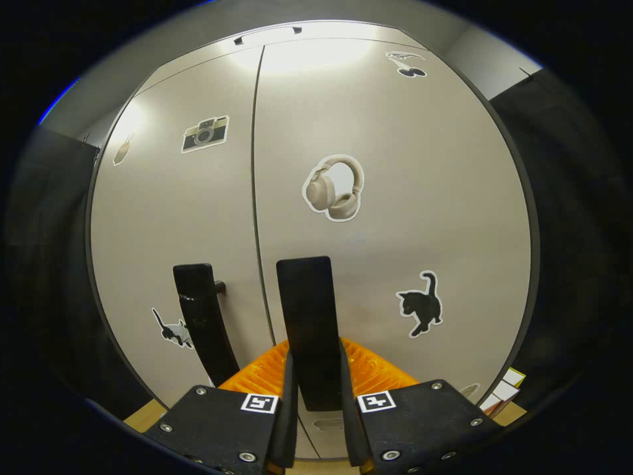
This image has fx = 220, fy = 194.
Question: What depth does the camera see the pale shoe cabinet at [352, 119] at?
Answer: 6.2 inches

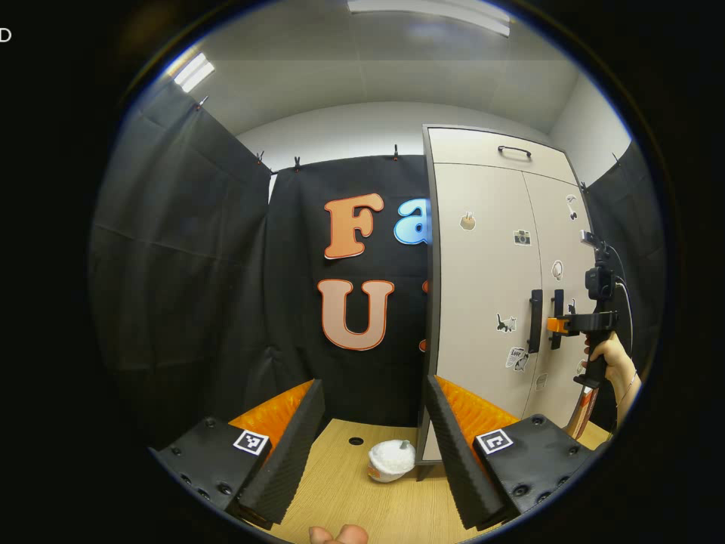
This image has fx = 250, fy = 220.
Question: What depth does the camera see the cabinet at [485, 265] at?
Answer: 18.1 inches

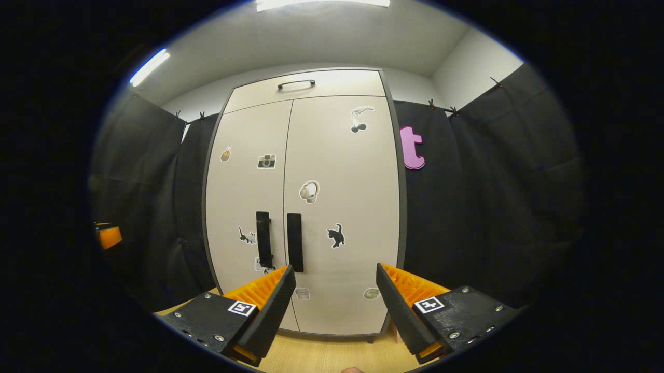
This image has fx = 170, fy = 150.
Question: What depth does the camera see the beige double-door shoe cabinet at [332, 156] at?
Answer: 14.7 inches

